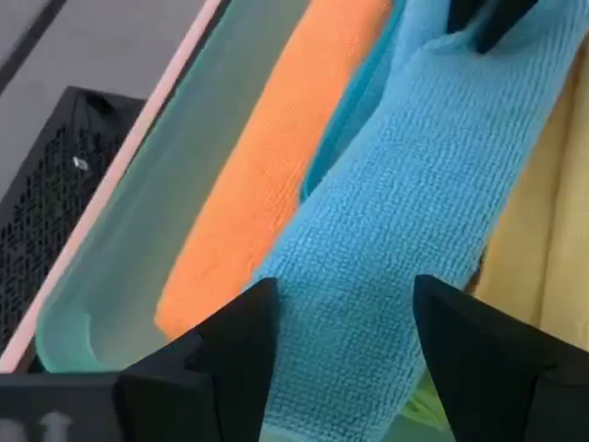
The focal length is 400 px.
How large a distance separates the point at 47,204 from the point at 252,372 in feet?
1.794

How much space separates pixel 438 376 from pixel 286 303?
4.3cm

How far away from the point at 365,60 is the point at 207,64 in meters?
0.065

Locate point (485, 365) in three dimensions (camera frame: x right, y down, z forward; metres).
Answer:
(0.034, 0.026, 0.069)

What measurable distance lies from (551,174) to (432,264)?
2.07 inches

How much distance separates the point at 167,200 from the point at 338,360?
95 mm

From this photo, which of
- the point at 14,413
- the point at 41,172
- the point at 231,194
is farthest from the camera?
the point at 41,172

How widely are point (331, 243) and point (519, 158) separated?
0.065 meters

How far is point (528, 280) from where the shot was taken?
0.374 ft

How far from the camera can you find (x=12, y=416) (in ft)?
0.120

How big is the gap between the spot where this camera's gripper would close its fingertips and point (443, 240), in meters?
0.034

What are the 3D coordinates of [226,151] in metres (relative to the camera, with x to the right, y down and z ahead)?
(-0.030, -0.030, 0.176)

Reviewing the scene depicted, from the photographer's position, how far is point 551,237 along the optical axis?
117 millimetres

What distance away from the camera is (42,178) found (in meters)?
0.539

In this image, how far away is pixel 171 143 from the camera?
158 millimetres

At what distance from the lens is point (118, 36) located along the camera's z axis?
123.9 centimetres

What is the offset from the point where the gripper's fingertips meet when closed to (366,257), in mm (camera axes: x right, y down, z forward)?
(7, -10, 4)

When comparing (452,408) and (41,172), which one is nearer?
(452,408)

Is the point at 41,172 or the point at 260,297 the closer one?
the point at 260,297

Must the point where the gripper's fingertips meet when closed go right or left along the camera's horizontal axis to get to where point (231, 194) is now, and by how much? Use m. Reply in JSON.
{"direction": "left", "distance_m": 0.039}

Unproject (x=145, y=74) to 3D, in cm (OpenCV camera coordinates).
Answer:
(-43.1, -42.5, 116.3)

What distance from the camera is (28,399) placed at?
0.036m

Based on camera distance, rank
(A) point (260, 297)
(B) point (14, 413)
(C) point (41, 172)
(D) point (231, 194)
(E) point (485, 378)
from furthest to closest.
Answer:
(C) point (41, 172), (D) point (231, 194), (A) point (260, 297), (E) point (485, 378), (B) point (14, 413)

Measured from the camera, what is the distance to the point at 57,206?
0.518 meters

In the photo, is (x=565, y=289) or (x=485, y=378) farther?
(x=565, y=289)

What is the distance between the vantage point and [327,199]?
121 mm

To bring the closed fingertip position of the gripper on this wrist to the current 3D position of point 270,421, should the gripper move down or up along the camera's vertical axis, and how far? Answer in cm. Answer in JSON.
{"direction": "down", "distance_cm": 3.2}
